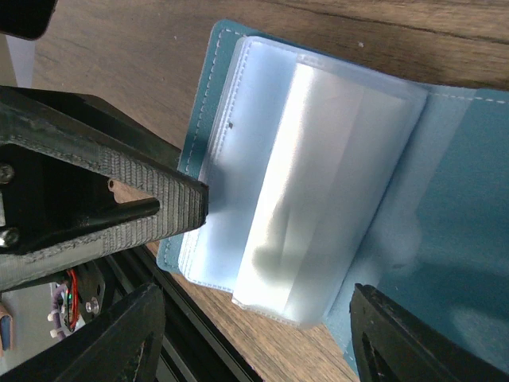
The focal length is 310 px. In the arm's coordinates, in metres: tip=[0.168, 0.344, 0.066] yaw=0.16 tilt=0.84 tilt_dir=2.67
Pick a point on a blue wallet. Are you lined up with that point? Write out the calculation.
Blue wallet: pixel (433, 250)
Going straight down, the gripper lands at: (306, 284)
Offset right in the image: about 0.037 m
Offset up in the image: about 0.013 m
Image right, in the arm's axes = (cos(yaw), sin(yaw)) = (cos(0.16), sin(0.16)) = (0.987, 0.159)
Image up, in the arm's axes = (-sin(yaw), cos(yaw)) = (-0.159, 0.987)
Move = offset right * image right + offset up * image up = 0.037 * (0.987, 0.159) + 0.013 * (-0.159, 0.987) = (0.034, 0.019) m
Goal = tip + move = (0.168, 0.344) + (0.034, 0.019) = (0.202, 0.363) m
Distance to move = sqrt(0.034^2 + 0.019^2) = 0.039 m
Lined up (within 0.02 m)? 0.039 >= 0.02, so no
